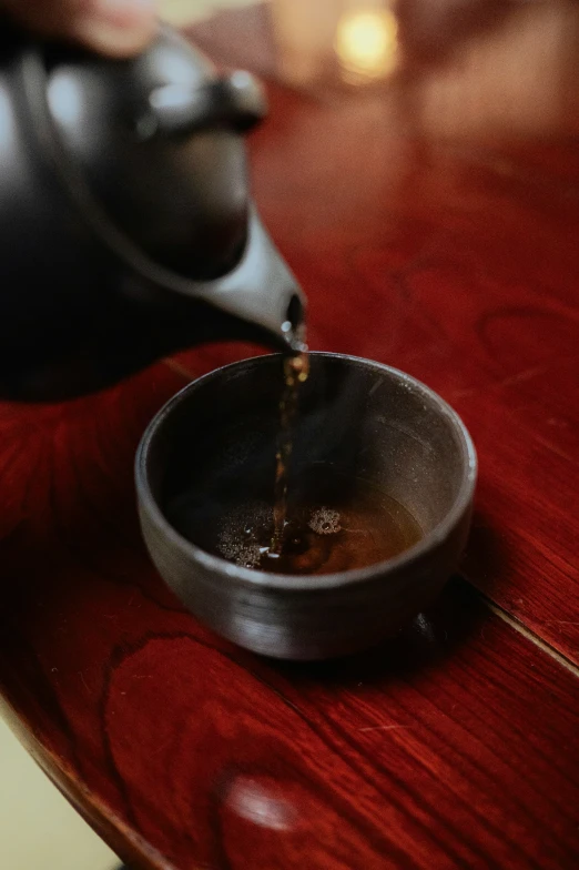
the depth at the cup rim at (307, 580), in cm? 25
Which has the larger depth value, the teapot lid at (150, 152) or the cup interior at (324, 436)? cup interior
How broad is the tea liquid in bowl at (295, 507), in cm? 6
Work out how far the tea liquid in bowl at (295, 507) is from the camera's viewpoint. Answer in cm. 34
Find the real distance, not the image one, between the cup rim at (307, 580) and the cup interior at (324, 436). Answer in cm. 9
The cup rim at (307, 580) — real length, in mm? 71
